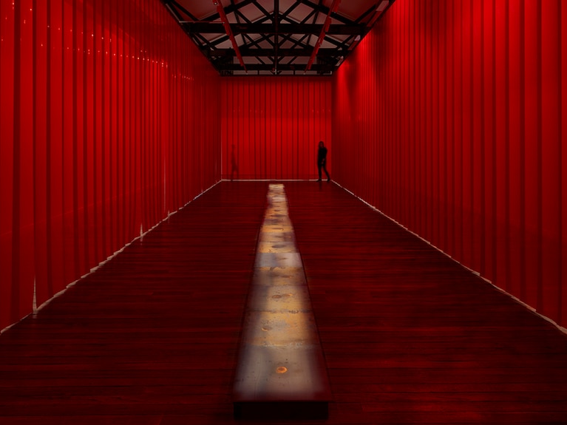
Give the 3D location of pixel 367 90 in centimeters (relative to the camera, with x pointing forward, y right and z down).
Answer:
(1132, 177, -258)

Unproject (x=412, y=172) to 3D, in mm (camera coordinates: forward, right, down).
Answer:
(7671, 1841, -571)

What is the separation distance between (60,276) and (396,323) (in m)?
2.75

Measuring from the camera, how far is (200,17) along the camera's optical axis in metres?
12.9

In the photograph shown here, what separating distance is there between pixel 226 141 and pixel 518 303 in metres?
15.7

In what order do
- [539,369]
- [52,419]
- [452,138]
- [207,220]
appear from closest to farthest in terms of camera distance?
1. [52,419]
2. [539,369]
3. [452,138]
4. [207,220]

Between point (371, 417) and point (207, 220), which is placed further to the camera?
point (207, 220)

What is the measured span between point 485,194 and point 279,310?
8.40 ft

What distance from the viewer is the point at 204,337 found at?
10.9 ft

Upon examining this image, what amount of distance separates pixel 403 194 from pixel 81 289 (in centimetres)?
524

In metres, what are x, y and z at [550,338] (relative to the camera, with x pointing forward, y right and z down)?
(3.31, 1.64, 0.78)

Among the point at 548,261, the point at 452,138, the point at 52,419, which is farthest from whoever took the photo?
the point at 452,138

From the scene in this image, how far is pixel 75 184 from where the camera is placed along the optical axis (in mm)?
4841

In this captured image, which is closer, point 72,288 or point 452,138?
point 72,288

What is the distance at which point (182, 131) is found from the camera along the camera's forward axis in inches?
432

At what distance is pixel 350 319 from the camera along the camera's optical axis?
3689 millimetres

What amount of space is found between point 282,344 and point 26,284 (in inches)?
83.0

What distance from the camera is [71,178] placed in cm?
475

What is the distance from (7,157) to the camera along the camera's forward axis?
3516 mm

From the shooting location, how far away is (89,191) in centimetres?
529

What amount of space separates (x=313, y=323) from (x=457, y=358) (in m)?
0.82

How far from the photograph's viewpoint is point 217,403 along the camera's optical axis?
2436mm
